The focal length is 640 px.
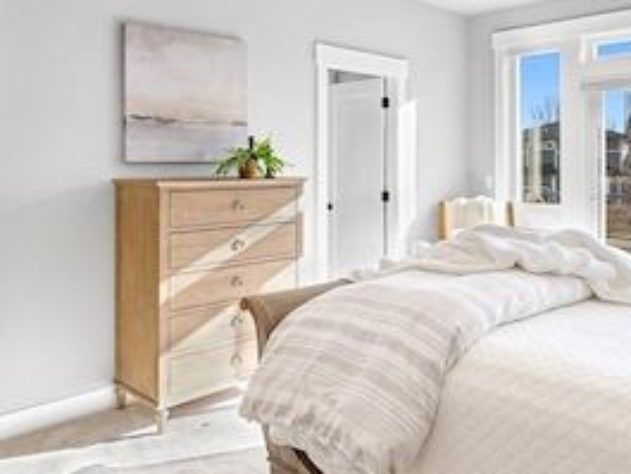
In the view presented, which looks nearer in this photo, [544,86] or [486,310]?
[486,310]

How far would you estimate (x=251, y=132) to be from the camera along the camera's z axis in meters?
4.07

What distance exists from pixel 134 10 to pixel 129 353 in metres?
1.79

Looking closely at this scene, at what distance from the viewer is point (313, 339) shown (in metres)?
1.96

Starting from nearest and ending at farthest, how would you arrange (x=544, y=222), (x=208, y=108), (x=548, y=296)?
(x=548, y=296)
(x=208, y=108)
(x=544, y=222)

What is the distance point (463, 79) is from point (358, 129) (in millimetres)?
1095

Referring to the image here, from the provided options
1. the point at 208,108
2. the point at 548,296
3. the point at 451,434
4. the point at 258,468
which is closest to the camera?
the point at 451,434

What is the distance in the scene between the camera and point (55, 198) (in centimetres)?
340

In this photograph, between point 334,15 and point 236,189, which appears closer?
point 236,189

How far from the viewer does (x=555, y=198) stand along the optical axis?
5024 mm

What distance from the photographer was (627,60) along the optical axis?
4374 millimetres

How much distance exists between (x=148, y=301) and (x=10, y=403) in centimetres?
75

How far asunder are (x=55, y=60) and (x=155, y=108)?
0.54m

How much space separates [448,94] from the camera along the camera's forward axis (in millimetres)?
5294

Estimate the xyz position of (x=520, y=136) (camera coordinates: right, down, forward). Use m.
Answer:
(1.75, -0.85, 5.21)

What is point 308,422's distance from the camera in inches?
72.8

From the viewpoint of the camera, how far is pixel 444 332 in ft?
5.67

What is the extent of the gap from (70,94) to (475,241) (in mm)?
2218

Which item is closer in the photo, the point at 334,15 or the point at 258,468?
the point at 258,468

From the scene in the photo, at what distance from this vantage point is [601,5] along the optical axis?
4.41 metres

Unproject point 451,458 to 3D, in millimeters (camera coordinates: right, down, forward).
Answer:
(353, 549, 1663)

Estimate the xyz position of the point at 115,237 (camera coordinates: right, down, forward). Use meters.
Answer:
(-1.01, -0.03, 3.60)

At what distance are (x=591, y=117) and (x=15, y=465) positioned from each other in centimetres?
420
